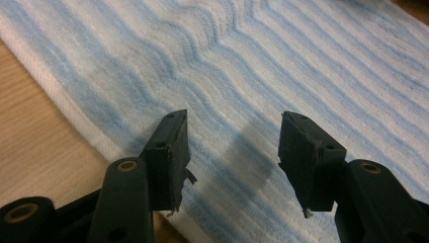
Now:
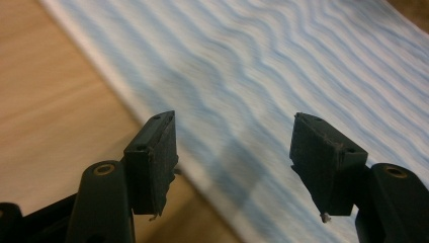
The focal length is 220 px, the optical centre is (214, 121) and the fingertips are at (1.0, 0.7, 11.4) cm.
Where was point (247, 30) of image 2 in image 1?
[202, 6]
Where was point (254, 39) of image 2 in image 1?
[211, 17]
